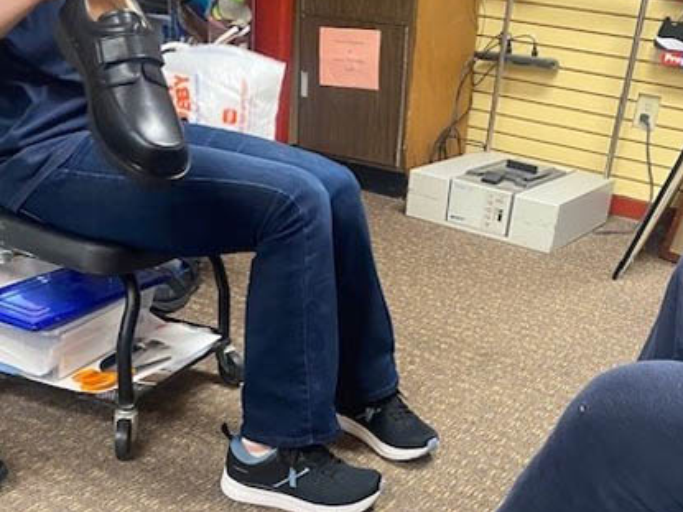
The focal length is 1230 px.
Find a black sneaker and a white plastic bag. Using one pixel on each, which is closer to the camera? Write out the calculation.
Black sneaker: at (302, 483), depth ≈ 222.5 cm
White plastic bag: at (226, 88), depth ≈ 284.9 cm
Depths: 222.5 < 284.9
Closer to the camera: black sneaker
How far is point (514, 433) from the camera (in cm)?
255.6
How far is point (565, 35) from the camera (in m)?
4.095
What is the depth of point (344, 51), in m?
3.911
